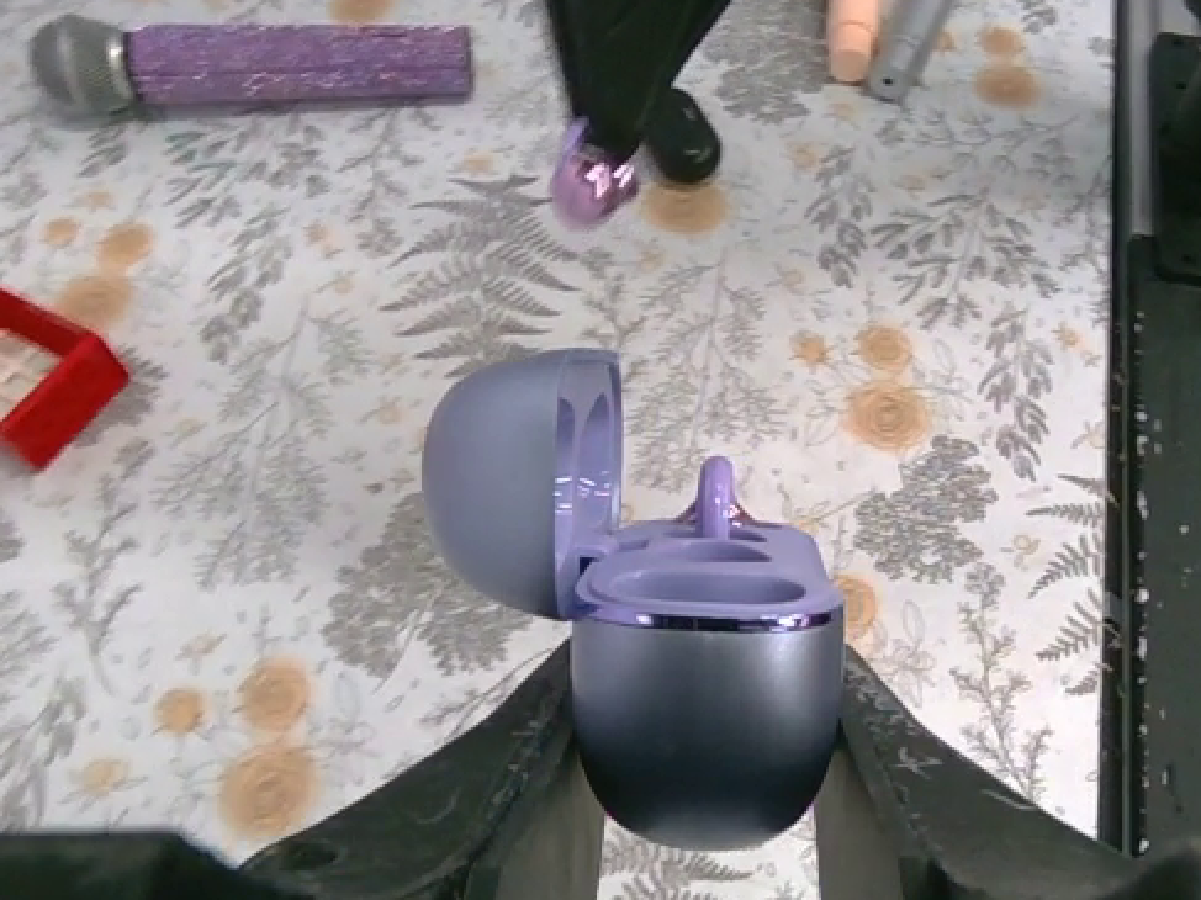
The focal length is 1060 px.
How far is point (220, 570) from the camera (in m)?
0.474
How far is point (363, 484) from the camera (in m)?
0.498
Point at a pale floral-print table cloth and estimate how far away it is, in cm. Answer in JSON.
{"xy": [141, 637], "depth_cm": 45.8}
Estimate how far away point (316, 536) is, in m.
0.484
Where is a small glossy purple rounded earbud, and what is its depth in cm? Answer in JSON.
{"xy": [593, 181], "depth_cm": 27.2}
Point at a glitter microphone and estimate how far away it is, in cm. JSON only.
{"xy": [171, 65], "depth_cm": 58.1}
